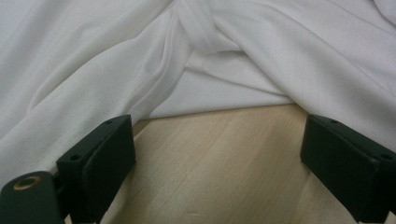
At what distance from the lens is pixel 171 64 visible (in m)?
0.118

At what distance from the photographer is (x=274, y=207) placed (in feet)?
0.295

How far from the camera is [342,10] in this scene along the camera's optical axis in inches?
4.68

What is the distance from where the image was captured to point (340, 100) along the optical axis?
93 millimetres

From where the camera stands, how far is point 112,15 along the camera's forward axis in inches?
5.68

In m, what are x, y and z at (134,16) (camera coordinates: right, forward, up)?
(-0.044, 0.141, 0.067)

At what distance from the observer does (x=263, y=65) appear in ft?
0.337

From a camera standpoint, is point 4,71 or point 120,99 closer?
point 120,99

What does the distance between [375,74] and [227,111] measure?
7.6 centimetres

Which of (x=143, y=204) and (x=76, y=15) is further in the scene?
(x=76, y=15)

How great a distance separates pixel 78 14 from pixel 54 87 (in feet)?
0.256

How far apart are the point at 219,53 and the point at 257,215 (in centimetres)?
8.9

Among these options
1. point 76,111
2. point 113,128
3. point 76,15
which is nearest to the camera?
point 113,128

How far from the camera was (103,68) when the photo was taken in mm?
102

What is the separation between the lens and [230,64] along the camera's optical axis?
0.394 ft

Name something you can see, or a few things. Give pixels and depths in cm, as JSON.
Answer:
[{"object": "shirt", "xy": [243, 56], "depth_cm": 11.5}]

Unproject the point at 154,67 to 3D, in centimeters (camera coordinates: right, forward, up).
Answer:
(-2.4, 11.1, 2.4)

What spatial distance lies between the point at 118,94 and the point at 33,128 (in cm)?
3.9
